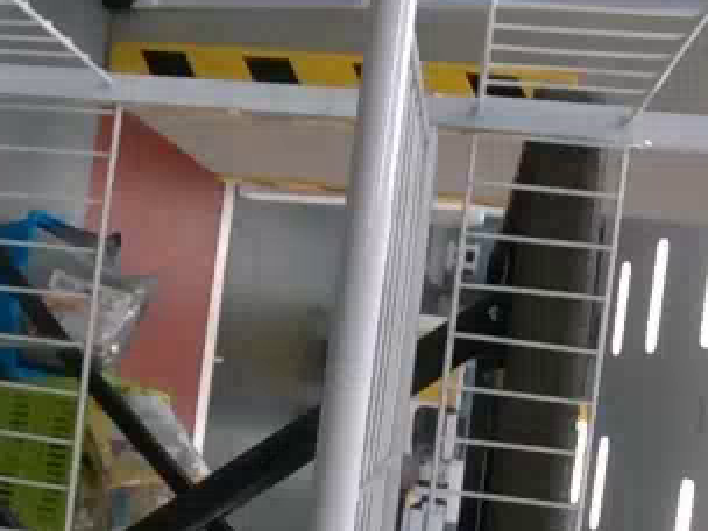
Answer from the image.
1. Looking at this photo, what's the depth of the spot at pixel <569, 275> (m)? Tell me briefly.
Looking through the camera, the spot at pixel <569, 275> is about 0.48 m away.
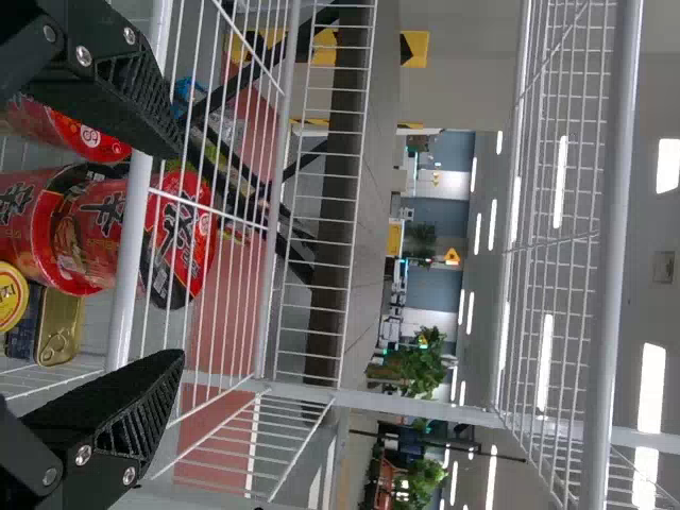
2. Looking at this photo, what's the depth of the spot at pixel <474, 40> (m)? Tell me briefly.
Looking through the camera, the spot at pixel <474, 40> is about 1.48 m away.
